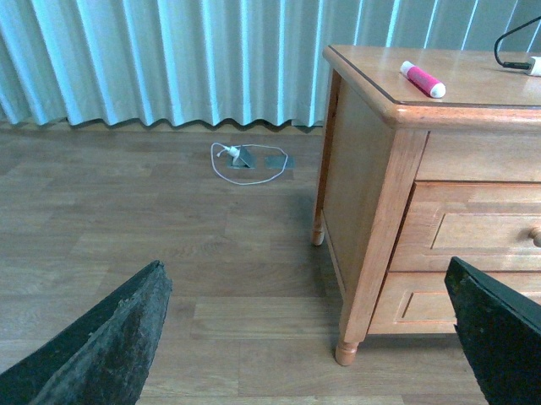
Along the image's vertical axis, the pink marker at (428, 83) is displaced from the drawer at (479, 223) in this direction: up.
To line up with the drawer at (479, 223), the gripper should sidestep right.
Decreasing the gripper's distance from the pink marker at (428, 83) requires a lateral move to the right.
